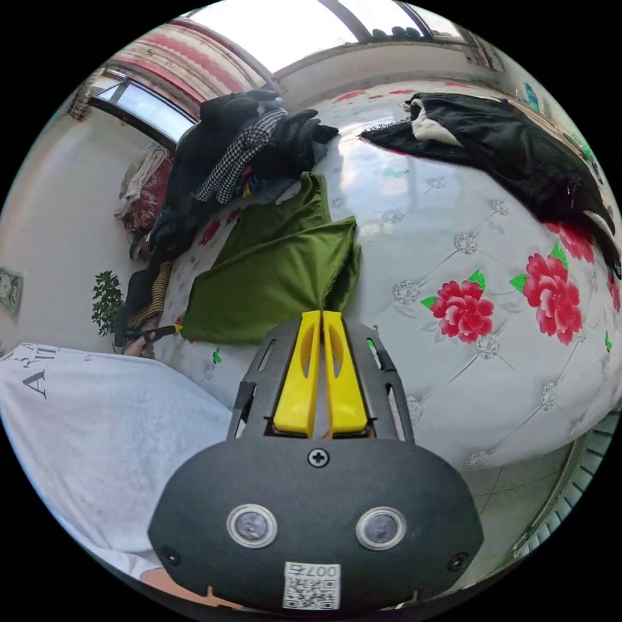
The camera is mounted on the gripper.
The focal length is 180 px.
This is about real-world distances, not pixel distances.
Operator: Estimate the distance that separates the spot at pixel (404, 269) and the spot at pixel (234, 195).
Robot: They're about 75.5 centimeters apart.
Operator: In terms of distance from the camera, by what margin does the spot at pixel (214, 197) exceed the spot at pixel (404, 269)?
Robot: By about 31.7 centimeters.
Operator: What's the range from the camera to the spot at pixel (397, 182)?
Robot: 34.8 centimeters.
